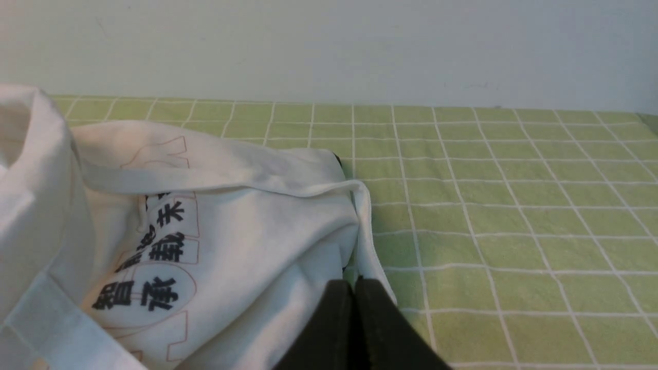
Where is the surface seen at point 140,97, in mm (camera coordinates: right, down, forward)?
(-225, -110, 559)

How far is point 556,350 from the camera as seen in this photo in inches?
3.48

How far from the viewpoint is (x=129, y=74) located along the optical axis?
0.552 m

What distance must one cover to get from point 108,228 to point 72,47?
312 millimetres

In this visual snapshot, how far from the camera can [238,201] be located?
0.332 m

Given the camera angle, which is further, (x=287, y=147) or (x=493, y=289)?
(x=287, y=147)

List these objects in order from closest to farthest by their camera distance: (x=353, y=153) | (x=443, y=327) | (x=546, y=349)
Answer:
(x=546, y=349) → (x=443, y=327) → (x=353, y=153)

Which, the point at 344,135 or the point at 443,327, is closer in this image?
the point at 443,327

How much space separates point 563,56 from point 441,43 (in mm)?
140

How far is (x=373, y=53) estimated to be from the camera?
530mm

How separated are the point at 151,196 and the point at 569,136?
0.452 m

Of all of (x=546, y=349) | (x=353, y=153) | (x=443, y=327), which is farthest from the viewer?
(x=353, y=153)

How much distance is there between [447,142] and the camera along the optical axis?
0.512m

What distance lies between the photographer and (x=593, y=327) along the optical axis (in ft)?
1.069

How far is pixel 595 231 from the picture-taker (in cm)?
40.6

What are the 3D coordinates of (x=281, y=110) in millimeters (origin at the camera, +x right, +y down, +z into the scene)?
(-55, -94, 550)

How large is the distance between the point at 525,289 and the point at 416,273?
0.266 ft

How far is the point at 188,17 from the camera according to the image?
0.508 metres

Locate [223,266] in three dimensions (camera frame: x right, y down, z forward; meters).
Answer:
(-0.066, 0.049, 0.293)

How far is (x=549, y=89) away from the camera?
557mm

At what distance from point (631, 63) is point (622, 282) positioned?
0.987ft

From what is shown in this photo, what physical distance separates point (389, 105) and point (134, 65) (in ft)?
0.999
